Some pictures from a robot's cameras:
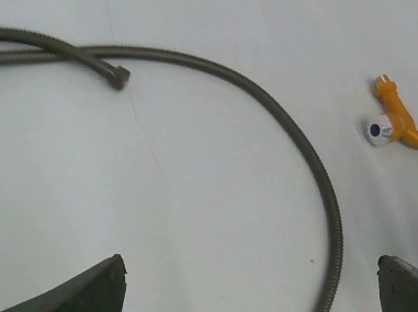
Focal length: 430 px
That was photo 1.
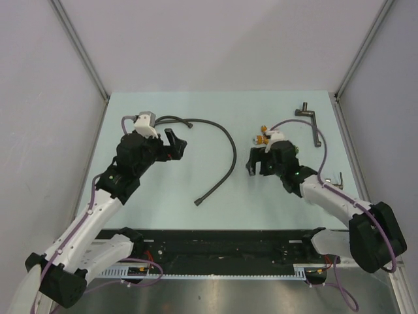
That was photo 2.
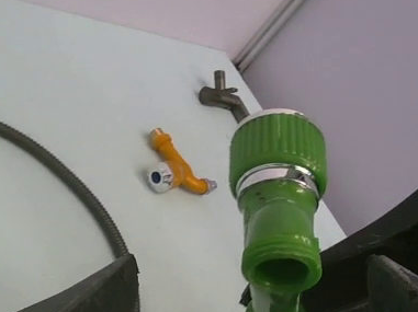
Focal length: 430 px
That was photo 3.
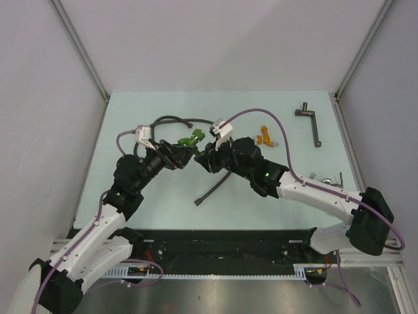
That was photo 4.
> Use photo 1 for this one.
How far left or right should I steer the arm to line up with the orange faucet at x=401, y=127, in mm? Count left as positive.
-178
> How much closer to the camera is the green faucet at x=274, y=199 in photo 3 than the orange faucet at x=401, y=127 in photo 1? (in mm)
374
